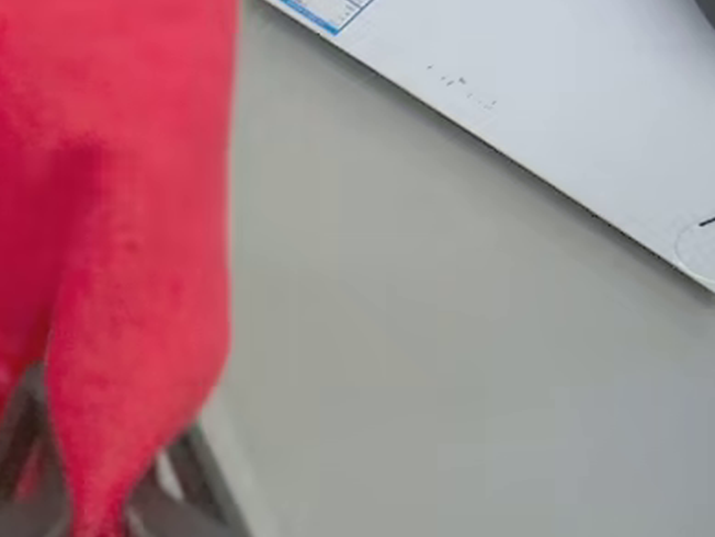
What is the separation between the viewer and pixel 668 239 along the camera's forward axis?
0.95 m

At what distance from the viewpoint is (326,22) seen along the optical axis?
84.1 centimetres

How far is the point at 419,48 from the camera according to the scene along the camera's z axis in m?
0.85

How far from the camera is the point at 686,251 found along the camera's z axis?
3.104ft

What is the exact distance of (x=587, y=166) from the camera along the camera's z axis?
3.003 ft
